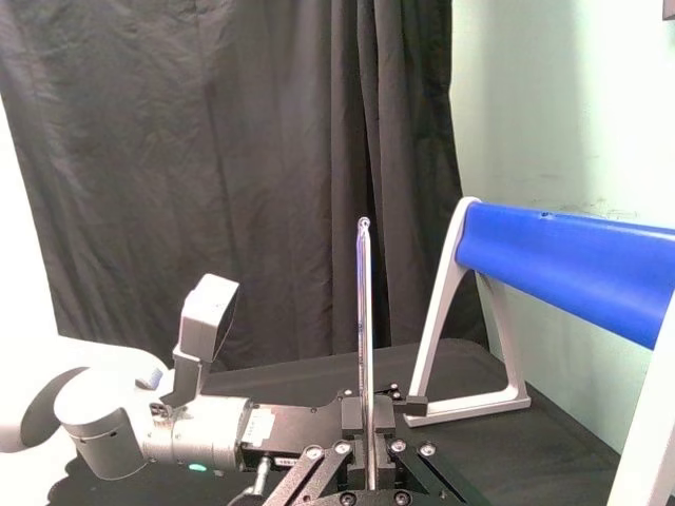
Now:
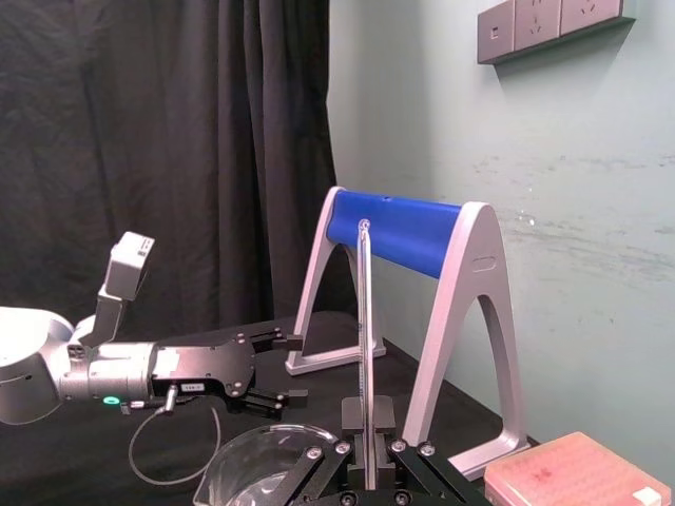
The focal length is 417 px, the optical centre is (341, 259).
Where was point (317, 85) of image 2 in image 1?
[439, 78]
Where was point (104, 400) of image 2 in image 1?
[190, 466]
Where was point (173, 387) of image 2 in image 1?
[265, 460]
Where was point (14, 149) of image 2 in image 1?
[151, 169]
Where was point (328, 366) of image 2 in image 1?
[457, 417]
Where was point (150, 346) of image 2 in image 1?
[242, 403]
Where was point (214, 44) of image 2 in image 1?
[327, 47]
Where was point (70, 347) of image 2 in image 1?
[152, 405]
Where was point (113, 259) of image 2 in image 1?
[185, 315]
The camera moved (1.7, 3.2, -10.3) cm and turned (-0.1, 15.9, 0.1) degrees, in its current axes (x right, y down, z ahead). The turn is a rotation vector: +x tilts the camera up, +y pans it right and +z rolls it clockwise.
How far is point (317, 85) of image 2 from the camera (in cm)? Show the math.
In image 1: (439, 78)
Lens distortion: small
With the camera's turn undone = (439, 78) rotated by (0.1, -15.9, -0.1) degrees = (321, 82)
Disparity in x = 321 − 317 = 4 px, too small to triangulate
Depth by eye ≈ 107.7 cm
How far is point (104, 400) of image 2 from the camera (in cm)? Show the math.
In image 1: (190, 466)
Lens distortion: small
With the camera's turn undone = (190, 466) rotated by (0.1, -15.9, -0.1) degrees = (41, 498)
Disparity in y = 498 − 400 = 98 px
Pixels from centre = 498 − 259 = 239 px
Depth = (focal length × move down − pixels from centre × move ahead) / disparity = (417 × 3.2 − 239 × (-10.3)) / 98 = (1334.4 − (-2461.7)) / 98 = 3796.1 / 98 = 38.7 cm
